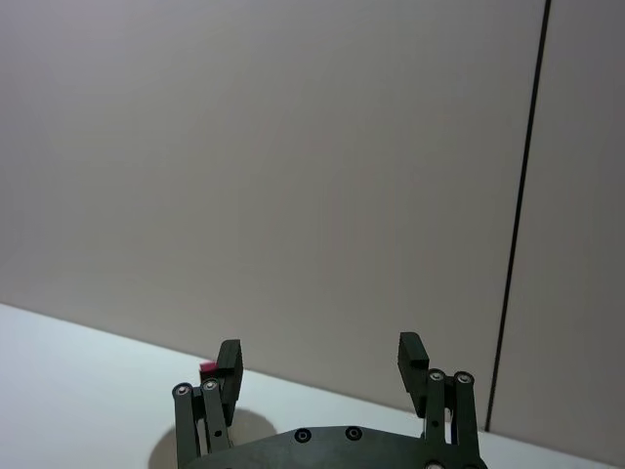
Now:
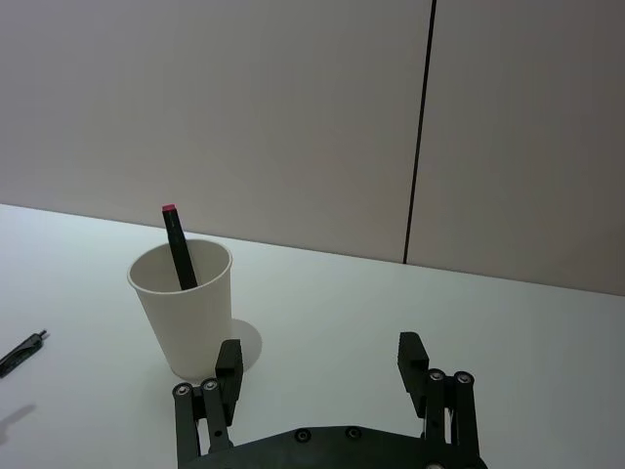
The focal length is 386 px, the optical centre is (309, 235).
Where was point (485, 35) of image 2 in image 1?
[601, 174]
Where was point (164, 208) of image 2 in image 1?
[207, 365]
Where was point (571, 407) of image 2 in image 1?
out of view
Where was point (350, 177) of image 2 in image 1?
[424, 320]
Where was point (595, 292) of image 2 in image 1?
out of view
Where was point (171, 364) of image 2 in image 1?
out of view
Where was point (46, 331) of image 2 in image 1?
out of view
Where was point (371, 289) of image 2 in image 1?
out of view
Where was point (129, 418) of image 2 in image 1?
out of view
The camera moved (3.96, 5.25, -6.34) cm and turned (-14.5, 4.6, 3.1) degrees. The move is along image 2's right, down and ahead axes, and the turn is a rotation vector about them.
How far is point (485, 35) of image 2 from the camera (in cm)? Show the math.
In image 1: (601, 174)
Lens distortion: small
With the camera's turn undone = (601, 174) rotated by (14.5, -4.6, -3.1) degrees = (569, 58)
Parallax in x = 569 - 485 = 84 px
Pixels from centre = 569 - 309 = 260 px
Depth = (focal length × move right - pixels from centre × move ahead) / parallax = (386 × 3.96 - 260 × (-6.34)) / 84 = (1528.56 - (-1648.4)) / 84 = 3176.96 / 84 = 37.8 cm
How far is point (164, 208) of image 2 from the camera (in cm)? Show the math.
In image 1: (207, 365)
Lens distortion: small
With the camera's turn undone = (207, 365) rotated by (14.5, -4.6, -3.1) degrees = (184, 270)
Parallax in y = 270 - 208 = 62 px
Pixels from centre = 270 - 235 = 35 px
Depth = (focal length × move down - pixels from centre × move ahead) / parallax = (386 × 5.25 - 35 × (-6.34)) / 62 = (2026.5 - (-221.9)) / 62 = 2248.4 / 62 = 36.3 cm
